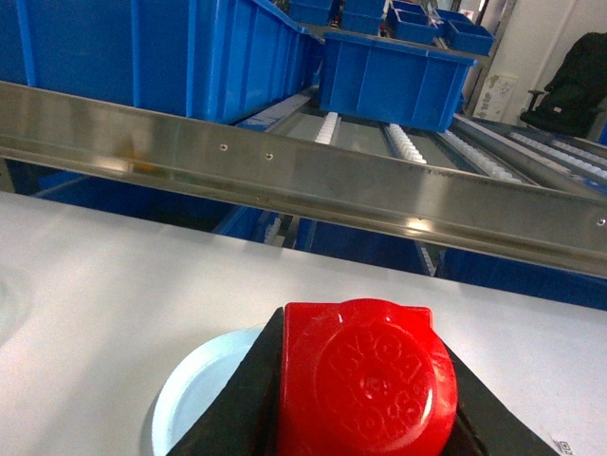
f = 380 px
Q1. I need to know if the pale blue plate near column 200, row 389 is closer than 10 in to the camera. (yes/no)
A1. no

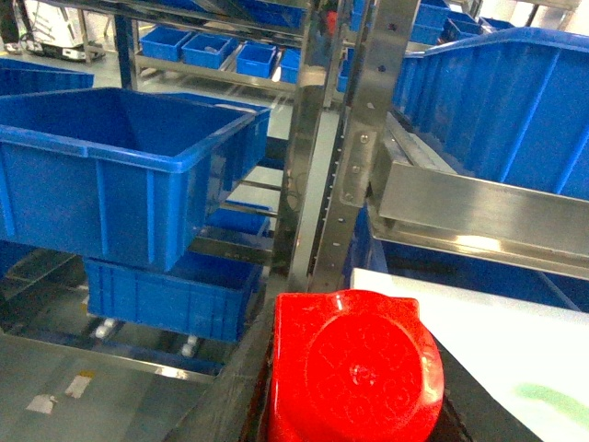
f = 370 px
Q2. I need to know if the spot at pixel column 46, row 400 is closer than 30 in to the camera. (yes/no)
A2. no

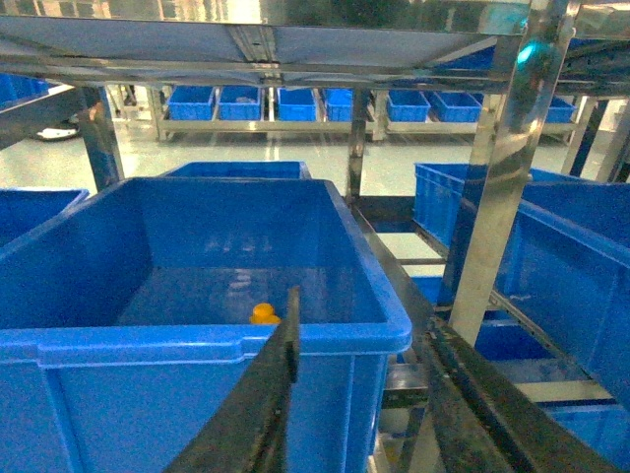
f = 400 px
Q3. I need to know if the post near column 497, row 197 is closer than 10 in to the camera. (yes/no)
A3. no

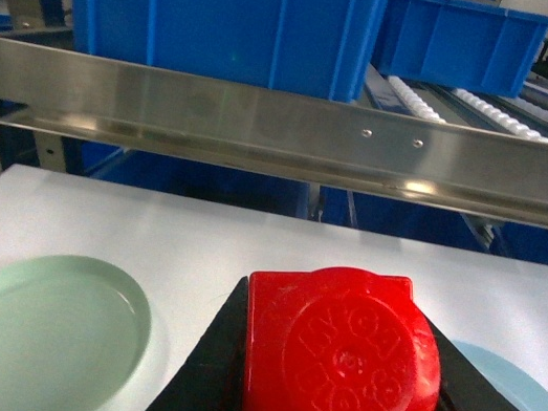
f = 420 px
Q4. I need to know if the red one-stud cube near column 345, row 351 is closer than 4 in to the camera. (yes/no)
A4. yes

